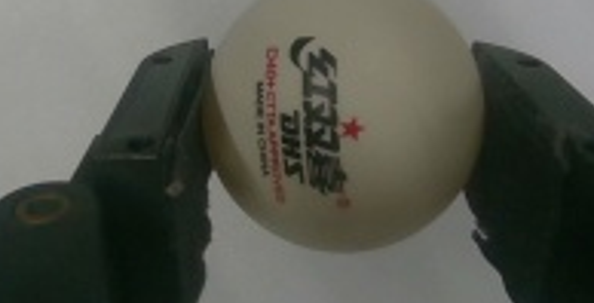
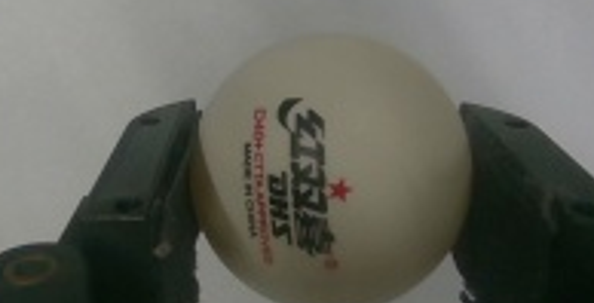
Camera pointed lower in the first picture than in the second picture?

Yes

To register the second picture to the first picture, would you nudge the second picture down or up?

Up

